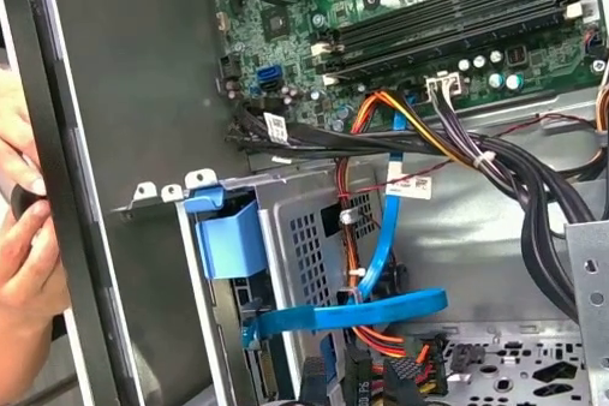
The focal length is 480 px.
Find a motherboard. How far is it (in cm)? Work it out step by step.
Position in the image: (346, 0)
Endpoints: (218, 16), (601, 16)
Size in pixels = 601 - 218 = 383 px
Physical size ~ 24.8 cm
Distance = focal length * physical size / size in pixels = 480 * 24.8 / 383 = 31.1 cm
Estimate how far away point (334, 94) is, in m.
0.321
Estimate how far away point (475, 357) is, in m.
0.283
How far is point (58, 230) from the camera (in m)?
0.225
